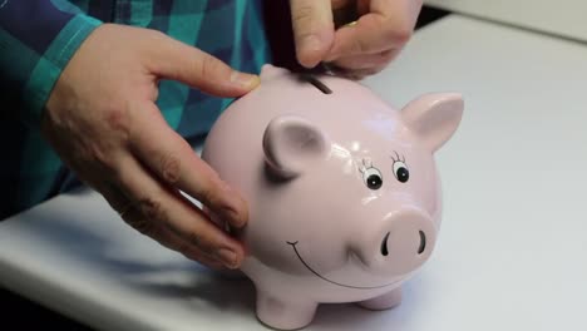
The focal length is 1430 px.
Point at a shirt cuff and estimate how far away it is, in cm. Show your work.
Location: (54, 65)
Edges: (23, 118), (84, 15)
Size in pixels = √((84 − 23)² + (118 − 15)²) = 120 px
True size ≈ 7.3 cm
Depth = focal length × true size / size in pixels = 1430 × 7.3 / 120 = 87.0 cm
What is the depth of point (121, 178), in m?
0.841
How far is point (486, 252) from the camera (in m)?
0.960
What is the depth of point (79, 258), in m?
0.932
